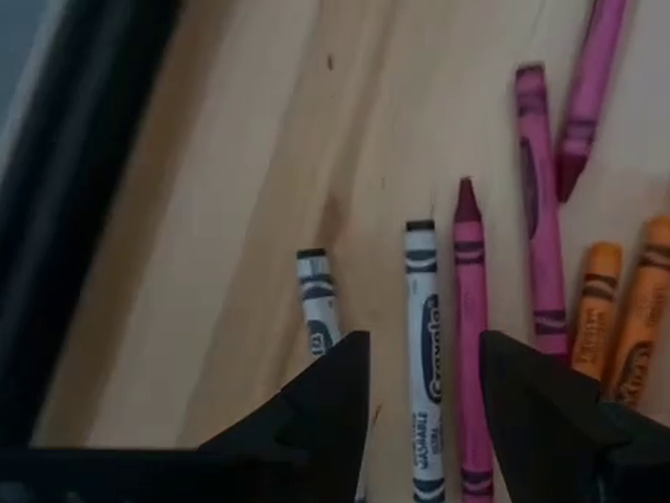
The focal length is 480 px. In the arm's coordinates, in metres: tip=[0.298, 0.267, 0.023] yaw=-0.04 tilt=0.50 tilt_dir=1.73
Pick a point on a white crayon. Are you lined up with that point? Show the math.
White crayon: pixel (423, 388)
Where the gripper would land: (436, 351)
Offset right in the picture ≈ -0.003 m
Offset up in the picture ≈ -0.010 m
Picture right, in the arm's axes = (cos(yaw), sin(yaw)) = (cos(-0.04), sin(-0.04)) = (0.999, -0.040)
Picture up, in the arm's axes = (-sin(yaw), cos(yaw)) = (0.040, 0.999)
Move = offset right × picture right + offset up × picture up = -0.003 × (0.999, -0.040) + (-0.010) × (0.040, 0.999) = (-0.003, -0.010) m
Goal = tip + move = (0.298, 0.267) + (-0.003, -0.010) = (0.295, 0.257) m
Distance to move = √((-0.003)² + (-0.010)²) = 0.010 m
Lined up (within 0.02 m)? 0.010 < 0.02, so yes
